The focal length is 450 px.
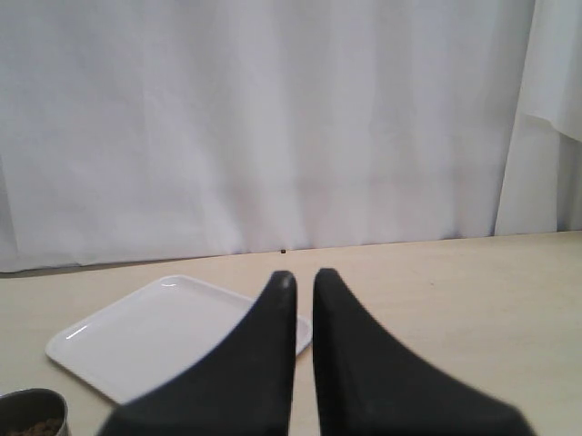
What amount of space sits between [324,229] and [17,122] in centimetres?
45.5

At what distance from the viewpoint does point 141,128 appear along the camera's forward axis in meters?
0.623

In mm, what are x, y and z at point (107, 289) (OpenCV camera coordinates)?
(-247, 122, 611)

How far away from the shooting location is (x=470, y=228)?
0.720 m

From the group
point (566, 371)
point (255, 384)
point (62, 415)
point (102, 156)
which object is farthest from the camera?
point (102, 156)

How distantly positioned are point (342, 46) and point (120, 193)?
0.376m

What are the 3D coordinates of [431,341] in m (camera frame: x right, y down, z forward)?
(0.151, 0.152, 0.481)

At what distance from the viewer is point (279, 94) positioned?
2.039ft

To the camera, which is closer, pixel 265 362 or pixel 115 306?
pixel 265 362

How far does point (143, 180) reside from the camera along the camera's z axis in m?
0.650

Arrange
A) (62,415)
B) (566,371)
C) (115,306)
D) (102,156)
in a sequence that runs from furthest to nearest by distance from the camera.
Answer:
(102,156) > (115,306) > (566,371) > (62,415)

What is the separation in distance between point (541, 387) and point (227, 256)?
1.438 feet

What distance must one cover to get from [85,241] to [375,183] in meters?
0.444

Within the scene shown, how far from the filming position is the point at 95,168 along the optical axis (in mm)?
638

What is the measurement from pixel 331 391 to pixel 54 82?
0.631 m

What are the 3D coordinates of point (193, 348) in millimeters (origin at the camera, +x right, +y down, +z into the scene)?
(-104, 161, 484)

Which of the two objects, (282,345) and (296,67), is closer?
(282,345)

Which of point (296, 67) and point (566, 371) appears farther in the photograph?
point (296, 67)

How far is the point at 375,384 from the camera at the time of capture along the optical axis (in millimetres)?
64

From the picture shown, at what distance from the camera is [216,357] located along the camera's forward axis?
7.3 centimetres

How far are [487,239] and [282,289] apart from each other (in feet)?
2.285

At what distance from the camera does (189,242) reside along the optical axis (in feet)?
2.263

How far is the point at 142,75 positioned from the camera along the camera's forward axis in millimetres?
599
